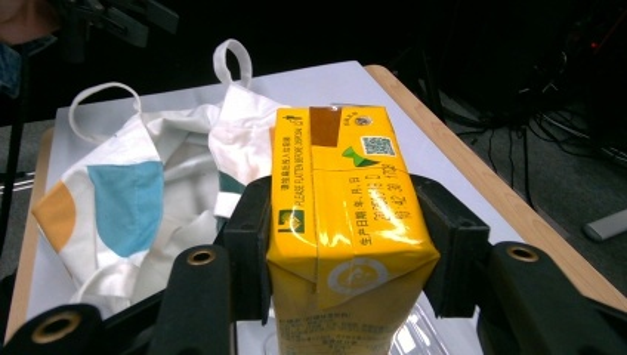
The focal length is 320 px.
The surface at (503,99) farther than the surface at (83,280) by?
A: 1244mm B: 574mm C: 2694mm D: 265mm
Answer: A
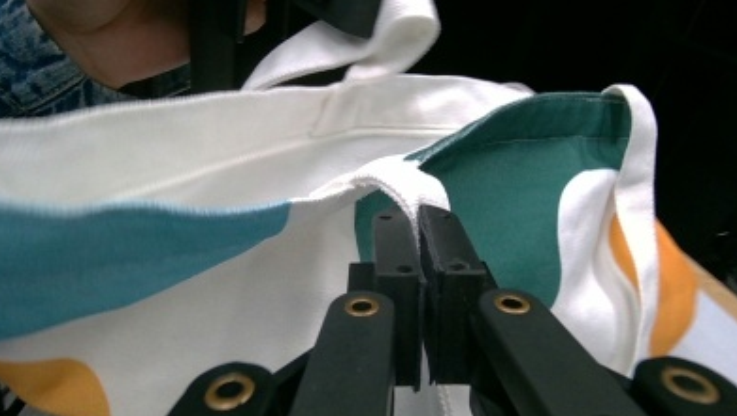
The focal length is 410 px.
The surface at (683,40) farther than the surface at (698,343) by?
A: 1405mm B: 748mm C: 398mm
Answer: B
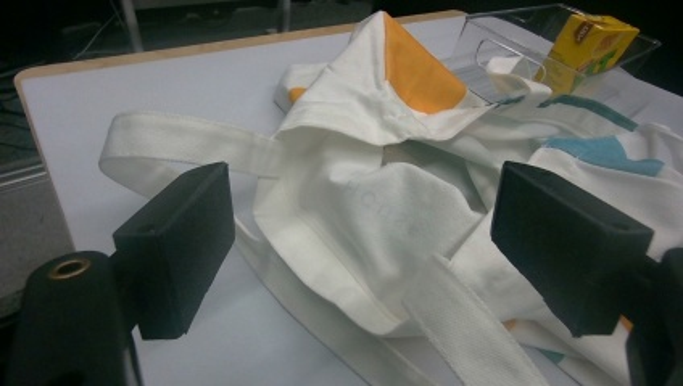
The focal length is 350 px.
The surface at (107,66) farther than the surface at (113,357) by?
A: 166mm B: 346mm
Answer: B
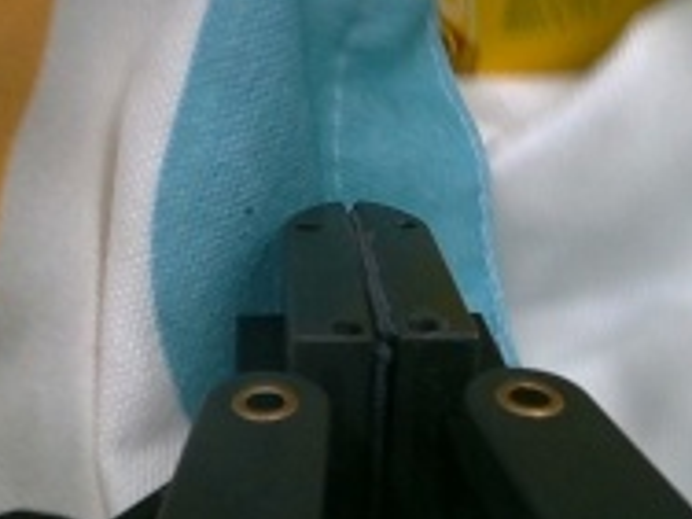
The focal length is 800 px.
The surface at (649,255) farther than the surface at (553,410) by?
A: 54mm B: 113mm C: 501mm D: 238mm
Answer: A
